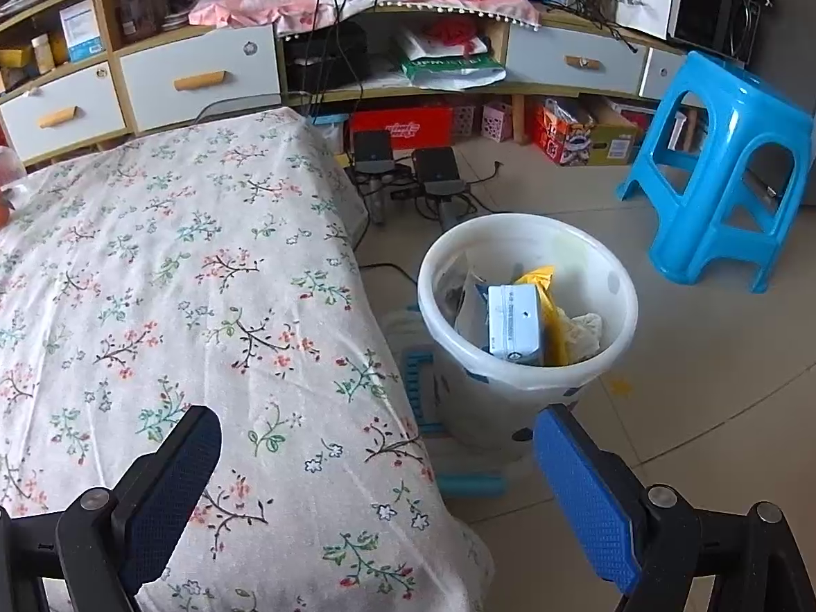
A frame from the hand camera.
For the log: distance between the pale blue milk carton at pixel x=513, y=323 and the blue stool at pixel x=723, y=167? [m] Number only. 0.719
i need the depth for the blue stool
[m] Number only. 0.607
Tell me the distance from the viewpoint to the white trash bin. [m] Number only. 0.303
